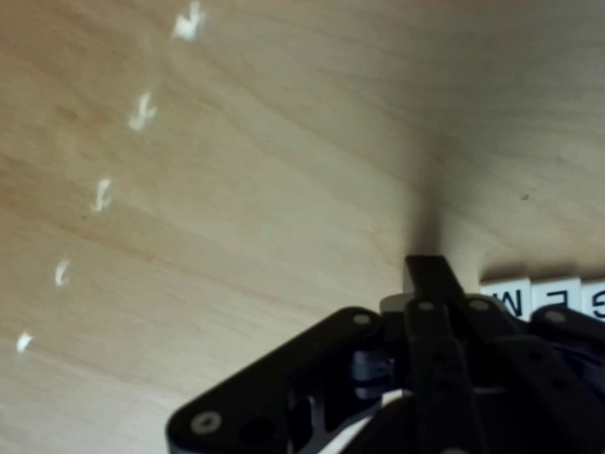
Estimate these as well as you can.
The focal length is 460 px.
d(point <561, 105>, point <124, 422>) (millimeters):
212
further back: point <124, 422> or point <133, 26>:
point <124, 422>
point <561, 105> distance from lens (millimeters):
154
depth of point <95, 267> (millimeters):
185
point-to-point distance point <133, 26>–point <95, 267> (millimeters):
89
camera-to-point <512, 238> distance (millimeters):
167
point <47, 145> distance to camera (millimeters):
174
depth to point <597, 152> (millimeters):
157
